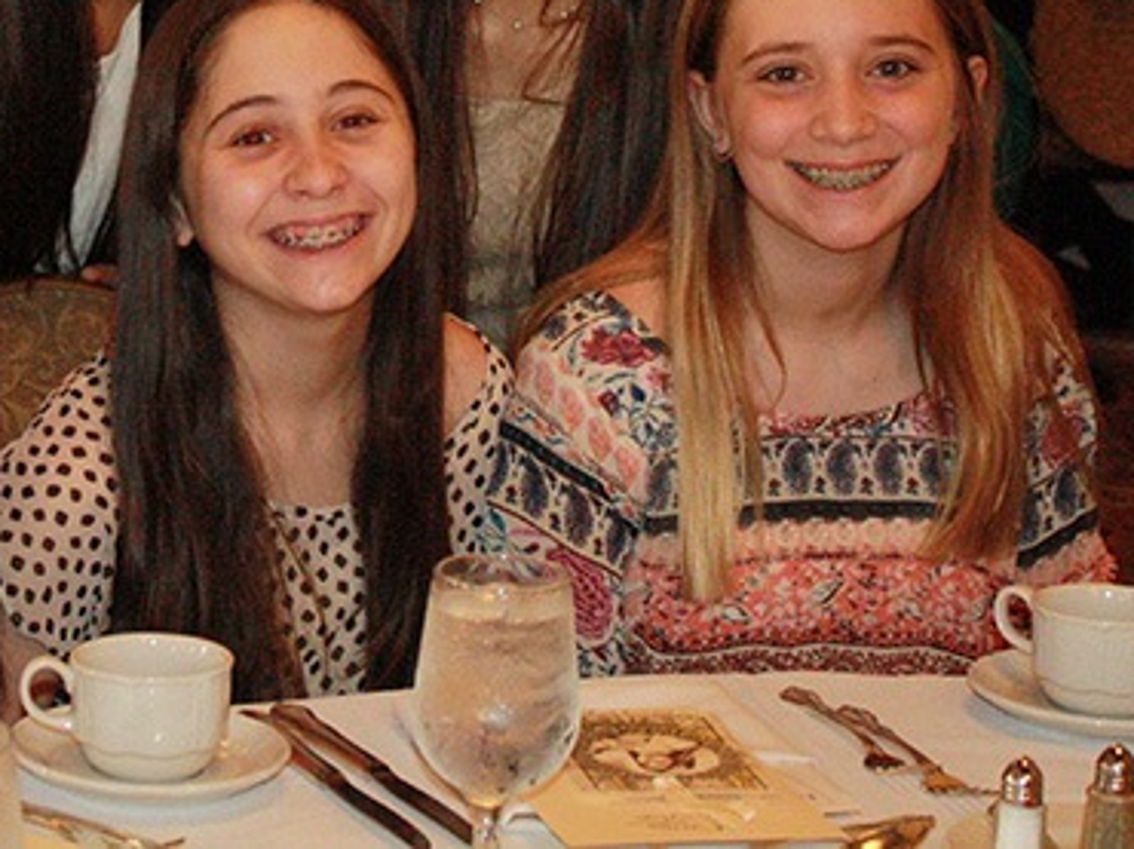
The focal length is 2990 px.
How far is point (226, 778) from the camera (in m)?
1.807
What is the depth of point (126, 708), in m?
1.781
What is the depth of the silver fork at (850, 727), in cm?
196.5
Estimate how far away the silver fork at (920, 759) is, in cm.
189.9
